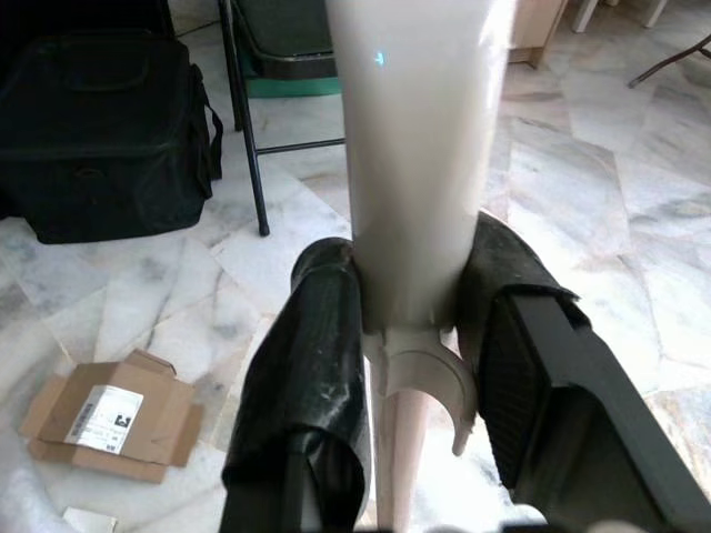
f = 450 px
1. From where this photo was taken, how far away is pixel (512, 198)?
approximately 116.7cm
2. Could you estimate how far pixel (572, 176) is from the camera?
approximately 125.3cm
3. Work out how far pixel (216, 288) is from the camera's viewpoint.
approximately 91.5cm
